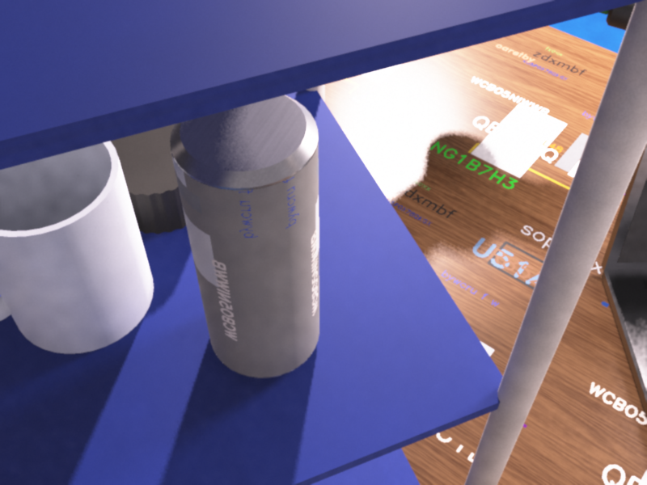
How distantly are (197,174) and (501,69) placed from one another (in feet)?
2.232

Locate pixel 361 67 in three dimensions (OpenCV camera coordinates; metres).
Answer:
(0.008, -0.039, 0.168)

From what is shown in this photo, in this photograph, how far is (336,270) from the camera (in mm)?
397

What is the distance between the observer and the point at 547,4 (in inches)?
6.95

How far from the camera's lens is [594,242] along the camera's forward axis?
254 millimetres

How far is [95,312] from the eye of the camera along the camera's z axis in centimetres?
34.7

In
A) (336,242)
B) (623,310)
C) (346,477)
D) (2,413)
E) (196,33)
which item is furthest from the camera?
(623,310)

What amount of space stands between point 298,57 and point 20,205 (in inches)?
9.79

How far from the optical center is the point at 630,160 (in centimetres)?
22.5

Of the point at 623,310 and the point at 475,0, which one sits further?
the point at 623,310

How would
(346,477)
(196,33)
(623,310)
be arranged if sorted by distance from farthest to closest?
(623,310), (346,477), (196,33)

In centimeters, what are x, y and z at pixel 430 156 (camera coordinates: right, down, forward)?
(10.9, -8.8, 77.4)

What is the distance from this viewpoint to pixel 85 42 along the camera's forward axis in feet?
0.544

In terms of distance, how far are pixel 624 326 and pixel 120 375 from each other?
0.437 m

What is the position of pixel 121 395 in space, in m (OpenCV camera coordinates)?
(-0.093, 0.071, 0.350)

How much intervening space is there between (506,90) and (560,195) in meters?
0.162

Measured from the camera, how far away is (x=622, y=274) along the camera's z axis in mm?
660

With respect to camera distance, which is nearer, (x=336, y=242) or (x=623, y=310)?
(x=336, y=242)

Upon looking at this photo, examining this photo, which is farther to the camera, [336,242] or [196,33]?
[336,242]

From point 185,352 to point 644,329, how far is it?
1.378 feet

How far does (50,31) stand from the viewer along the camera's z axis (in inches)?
6.63

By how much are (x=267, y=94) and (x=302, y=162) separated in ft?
0.326

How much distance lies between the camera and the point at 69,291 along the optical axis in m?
0.329
